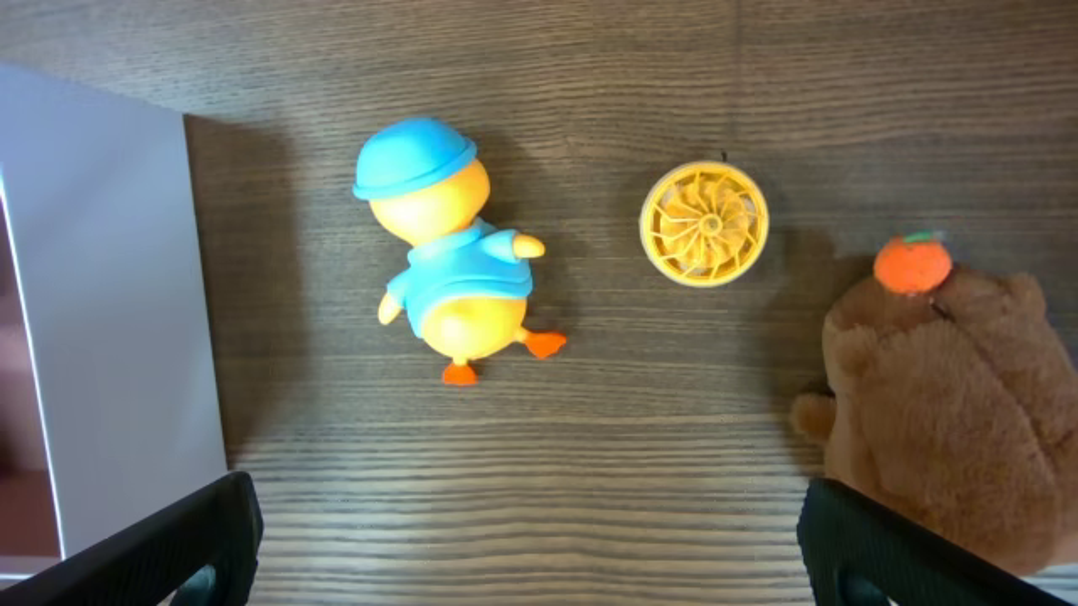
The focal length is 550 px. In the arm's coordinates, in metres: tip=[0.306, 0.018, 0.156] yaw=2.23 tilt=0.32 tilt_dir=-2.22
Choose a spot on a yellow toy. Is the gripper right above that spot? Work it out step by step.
Yellow toy: pixel (462, 292)
Spot straight below the gripper: (566, 333)
Error right in the image ~ -0.039 m
Error up in the image ~ 0.024 m
Image right, in the arm's axes = (cos(yaw), sin(yaw)) = (cos(2.23), sin(2.23)) = (-0.612, 0.790)
Image up, in the arm's axes = (-sin(yaw), cos(yaw)) = (-0.790, -0.612)
Move = error right * image right + error up * image up = -0.039 * (-0.612, 0.790) + 0.024 * (-0.790, -0.612) = (0.005, -0.045) m
Target = tip + move = (0.306, 0.018) + (0.005, -0.045) = (0.311, -0.027) m
Length of the move = sqrt(0.005**2 + (-0.045)**2) = 0.045 m
Lined up (within 0.02 m)? 0.045 >= 0.02, so no
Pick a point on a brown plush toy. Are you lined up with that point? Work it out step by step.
Brown plush toy: pixel (945, 423)
Spot straight below the gripper: (566, 333)
Error right in the image ~ 0.126 m
Error up in the image ~ -0.013 m
Image right, in the arm's axes = (cos(yaw), sin(yaw)) = (cos(2.23), sin(2.23)) = (-0.612, 0.790)
Image up, in the arm's axes = (-sin(yaw), cos(yaw)) = (-0.790, -0.612)
Move = error right * image right + error up * image up = 0.126 * (-0.612, 0.790) + (-0.013) * (-0.790, -0.612) = (-0.067, 0.107) m
Target = tip + move = (0.306, 0.018) + (-0.067, 0.107) = (0.239, 0.125) m
Length of the move = sqrt((-0.067)**2 + 0.107**2) = 0.126 m
Lined up (within 0.02 m)? 0.126 >= 0.02, so no
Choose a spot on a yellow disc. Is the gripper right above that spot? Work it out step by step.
Yellow disc: pixel (704, 207)
Spot straight below the gripper: (566, 333)
Error right in the image ~ 0.057 m
Error up in the image ~ 0.059 m
Image right, in the arm's axes = (cos(yaw), sin(yaw)) = (cos(2.23), sin(2.23)) = (-0.612, 0.790)
Image up, in the arm's axes = (-sin(yaw), cos(yaw)) = (-0.790, -0.612)
Move = error right * image right + error up * image up = 0.057 * (-0.612, 0.790) + 0.059 * (-0.790, -0.612) = (-0.081, 0.009) m
Target = tip + move = (0.306, 0.018) + (-0.081, 0.009) = (0.225, 0.027) m
Length of the move = sqrt((-0.081)**2 + 0.009**2) = 0.081 m
Lined up (within 0.02 m)? 0.081 >= 0.02, so no
